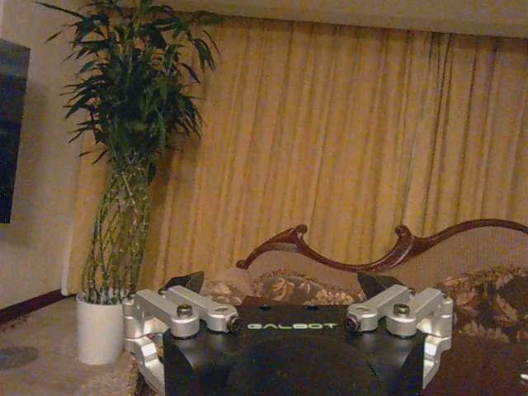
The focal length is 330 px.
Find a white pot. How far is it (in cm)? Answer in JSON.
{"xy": [100, 322], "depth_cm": 173.0}
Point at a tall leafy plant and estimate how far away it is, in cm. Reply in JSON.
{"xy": [134, 77], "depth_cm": 169.0}
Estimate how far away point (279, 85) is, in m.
2.40
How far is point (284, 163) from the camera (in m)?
2.40
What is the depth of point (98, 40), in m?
1.69
